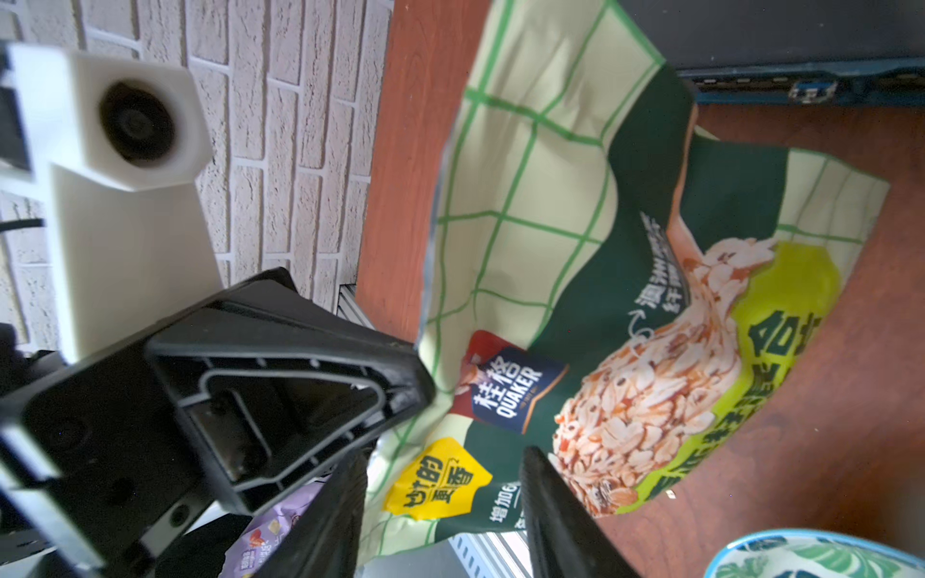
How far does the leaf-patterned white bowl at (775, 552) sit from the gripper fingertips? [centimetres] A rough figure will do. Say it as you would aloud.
Eighteen centimetres.

